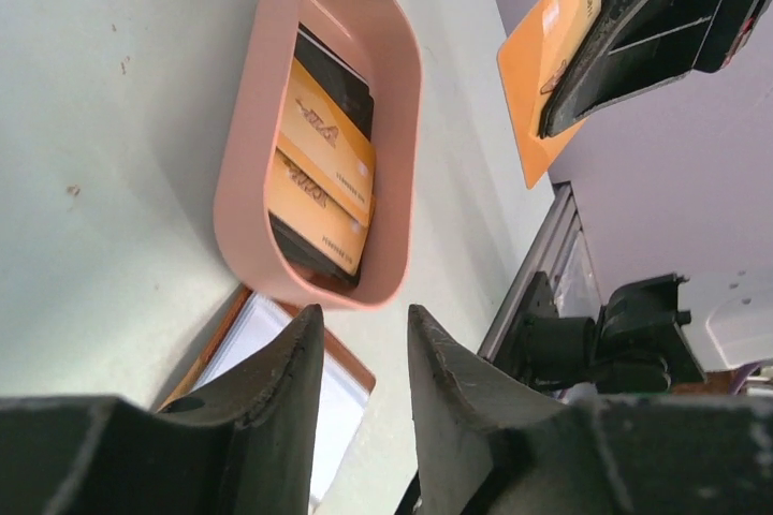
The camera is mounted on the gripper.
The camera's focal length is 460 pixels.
(1) How far forward is the pink tray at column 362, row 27, measured from the fingertips along where the gripper points?
A: 21 cm
B: 5 cm
C: 11 cm
Solution: A
